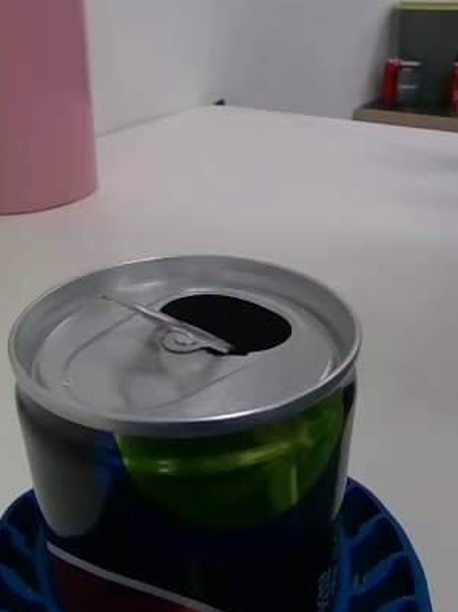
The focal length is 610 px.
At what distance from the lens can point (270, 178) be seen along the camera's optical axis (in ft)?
2.04

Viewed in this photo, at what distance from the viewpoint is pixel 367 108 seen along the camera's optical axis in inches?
59.93

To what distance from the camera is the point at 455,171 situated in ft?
2.10

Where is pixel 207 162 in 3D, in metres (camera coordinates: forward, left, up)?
(0.676, 0.025, 0.161)

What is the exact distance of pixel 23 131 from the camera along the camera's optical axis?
1.636 ft

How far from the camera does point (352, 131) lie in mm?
800

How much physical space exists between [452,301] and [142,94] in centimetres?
57.7

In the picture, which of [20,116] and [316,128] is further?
[316,128]

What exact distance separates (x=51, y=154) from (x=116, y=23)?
312 mm

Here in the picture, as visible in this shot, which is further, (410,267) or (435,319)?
(410,267)

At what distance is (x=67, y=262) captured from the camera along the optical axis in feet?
1.46

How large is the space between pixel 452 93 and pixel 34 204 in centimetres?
131.2

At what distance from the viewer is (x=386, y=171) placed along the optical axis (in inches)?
25.28

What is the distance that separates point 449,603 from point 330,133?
67.3 centimetres

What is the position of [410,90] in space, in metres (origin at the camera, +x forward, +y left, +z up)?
(1.551, -0.464, 0.553)

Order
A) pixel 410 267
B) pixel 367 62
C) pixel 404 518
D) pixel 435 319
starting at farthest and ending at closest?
1. pixel 367 62
2. pixel 410 267
3. pixel 435 319
4. pixel 404 518

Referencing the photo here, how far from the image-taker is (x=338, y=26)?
1.28 meters
